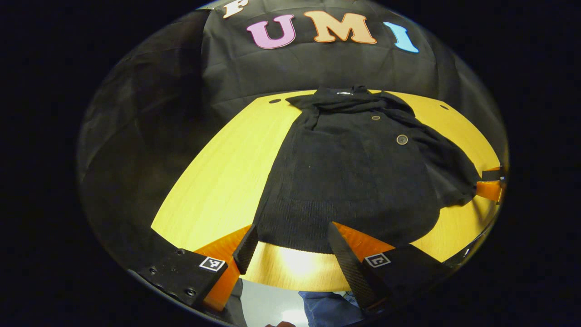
For this image, determine the depth of pixel (x=396, y=159). Reply in plain English.
Around 18.1 centimeters.
For this image, determine the depth of pixel (x=365, y=73). Reply in plain English.
Around 53.3 centimeters.
For this image, determine the depth of the black buttoned garment at (x=354, y=172). Reply in plain English.
Around 18.9 centimeters.
For this image, determine the depth of pixel (x=325, y=225). Reply in plain English.
Around 14.6 centimeters.
For this image, determine the depth of the yellow wooden table at (x=218, y=182). Reply in plain English.
Around 23.2 centimeters.
